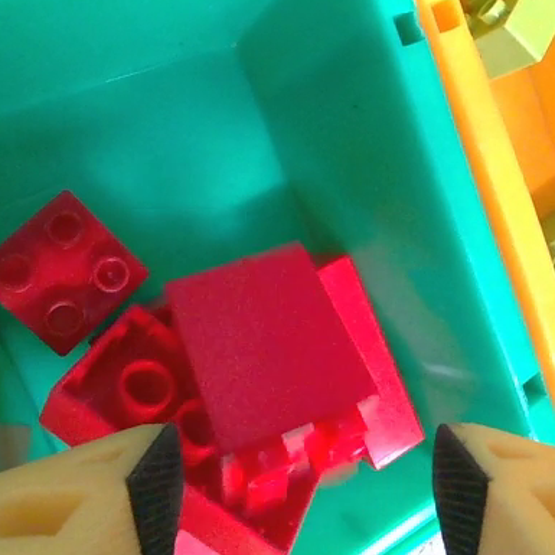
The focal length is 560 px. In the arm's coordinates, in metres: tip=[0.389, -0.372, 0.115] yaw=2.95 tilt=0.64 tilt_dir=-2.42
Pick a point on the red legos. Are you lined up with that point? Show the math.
Red legos: pixel (250, 374)
Going straight down, the gripper lands at: (269, 423)
Offset right in the picture ≈ -0.002 m
Offset up in the picture ≈ 0.009 m
Picture right, in the arm's axes = (cos(yaw), sin(yaw)) = (cos(2.95), sin(2.95)) = (-0.982, 0.190)
Picture up, in the arm's axes = (-sin(yaw), cos(yaw)) = (-0.190, -0.982)
Move = offset right × picture right + offset up × picture up = -0.002 × (-0.982, 0.190) + 0.009 × (-0.190, -0.982) = (0.000, -0.009) m
Goal = tip + move = (0.389, -0.372) + (0.000, -0.009) = (0.389, -0.381) m
Distance to move = √(0.000² + (-0.009)²) = 0.009 m
Lined up (within 0.02 m)? 0.009 < 0.02, so yes
